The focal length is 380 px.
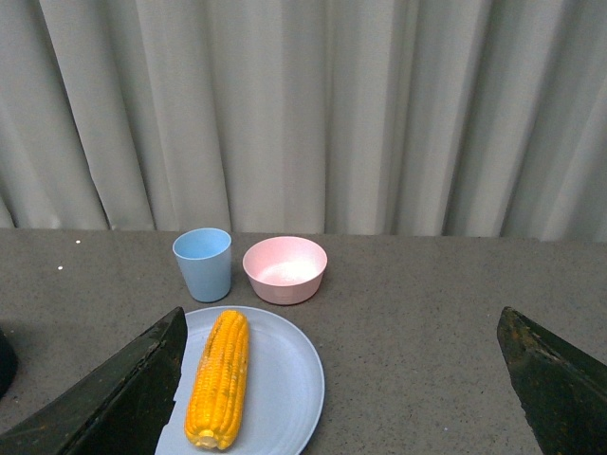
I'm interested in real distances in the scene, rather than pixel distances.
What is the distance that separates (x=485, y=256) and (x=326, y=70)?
15.47 inches

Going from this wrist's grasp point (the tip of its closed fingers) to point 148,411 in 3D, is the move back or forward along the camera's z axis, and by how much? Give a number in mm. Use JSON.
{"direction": "back", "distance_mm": 23}

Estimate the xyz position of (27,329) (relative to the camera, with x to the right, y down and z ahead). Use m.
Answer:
(-0.361, 0.127, 0.487)

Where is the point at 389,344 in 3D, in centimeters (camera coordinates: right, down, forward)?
(10.4, 13.7, 45.7)

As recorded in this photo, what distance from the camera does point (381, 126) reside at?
589 millimetres

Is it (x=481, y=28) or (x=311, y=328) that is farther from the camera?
(x=481, y=28)

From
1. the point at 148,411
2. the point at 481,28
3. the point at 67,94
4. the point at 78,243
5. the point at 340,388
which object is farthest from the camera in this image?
the point at 78,243

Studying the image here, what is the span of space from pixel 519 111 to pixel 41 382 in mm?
727

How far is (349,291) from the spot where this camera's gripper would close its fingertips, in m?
0.45

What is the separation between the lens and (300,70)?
0.55 m

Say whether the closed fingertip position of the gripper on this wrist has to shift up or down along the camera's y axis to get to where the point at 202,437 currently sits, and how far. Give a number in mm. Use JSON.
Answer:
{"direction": "down", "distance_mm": 154}

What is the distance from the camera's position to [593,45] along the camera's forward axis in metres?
0.52

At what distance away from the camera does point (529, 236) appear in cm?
68.8

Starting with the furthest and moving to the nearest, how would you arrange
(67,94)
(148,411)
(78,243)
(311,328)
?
1. (78,243)
2. (67,94)
3. (311,328)
4. (148,411)

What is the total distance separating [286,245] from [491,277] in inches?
12.48

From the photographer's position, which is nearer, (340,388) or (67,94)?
(340,388)

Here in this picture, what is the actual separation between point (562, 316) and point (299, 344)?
357mm

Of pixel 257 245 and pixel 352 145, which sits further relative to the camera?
pixel 352 145

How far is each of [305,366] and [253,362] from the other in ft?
0.20

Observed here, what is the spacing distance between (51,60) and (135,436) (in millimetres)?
661

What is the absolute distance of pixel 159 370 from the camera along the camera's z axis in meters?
0.08

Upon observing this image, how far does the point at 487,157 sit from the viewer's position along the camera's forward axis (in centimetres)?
61.9

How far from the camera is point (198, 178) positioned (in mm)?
636

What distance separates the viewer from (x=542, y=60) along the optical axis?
0.53 meters

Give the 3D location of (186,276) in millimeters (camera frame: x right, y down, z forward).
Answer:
(-157, 59, 504)

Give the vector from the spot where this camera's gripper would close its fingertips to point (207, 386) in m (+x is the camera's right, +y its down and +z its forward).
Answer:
(-0.097, 0.120, 0.247)

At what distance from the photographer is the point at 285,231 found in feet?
2.26
